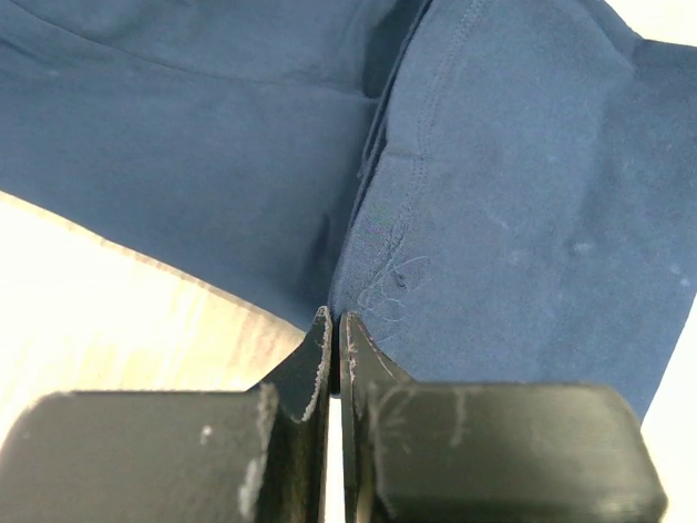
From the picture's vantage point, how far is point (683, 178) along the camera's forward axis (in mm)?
204

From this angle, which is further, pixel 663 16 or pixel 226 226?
pixel 663 16

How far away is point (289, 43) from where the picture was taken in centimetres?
21.8

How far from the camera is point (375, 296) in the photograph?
19.5cm

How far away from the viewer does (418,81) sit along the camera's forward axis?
19.5cm

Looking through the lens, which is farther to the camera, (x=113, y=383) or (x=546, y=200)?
(x=113, y=383)

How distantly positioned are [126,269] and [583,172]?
9.29 inches

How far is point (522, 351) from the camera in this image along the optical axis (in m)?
0.204

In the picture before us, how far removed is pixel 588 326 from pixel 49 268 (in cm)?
27.3

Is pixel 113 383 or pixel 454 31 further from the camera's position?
pixel 113 383

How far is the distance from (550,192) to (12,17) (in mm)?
268

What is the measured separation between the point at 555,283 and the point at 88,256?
0.776ft

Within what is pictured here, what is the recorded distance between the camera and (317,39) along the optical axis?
0.714 ft

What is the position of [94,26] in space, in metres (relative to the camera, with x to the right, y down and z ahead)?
(-0.123, -0.114, 0.210)

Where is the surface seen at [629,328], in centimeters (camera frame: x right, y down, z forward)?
(13.3, 3.2, 20.3)

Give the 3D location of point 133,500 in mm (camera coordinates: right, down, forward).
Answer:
(-14, 16, 29)

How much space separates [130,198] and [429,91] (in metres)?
0.153

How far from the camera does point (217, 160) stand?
8.59 inches

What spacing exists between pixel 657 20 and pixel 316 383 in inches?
11.45

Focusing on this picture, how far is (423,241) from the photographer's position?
0.650 feet

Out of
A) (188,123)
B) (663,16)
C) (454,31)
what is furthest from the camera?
(663,16)

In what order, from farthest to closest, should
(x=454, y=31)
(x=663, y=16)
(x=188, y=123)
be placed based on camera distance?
(x=663, y=16)
(x=188, y=123)
(x=454, y=31)

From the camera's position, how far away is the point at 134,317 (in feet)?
0.752
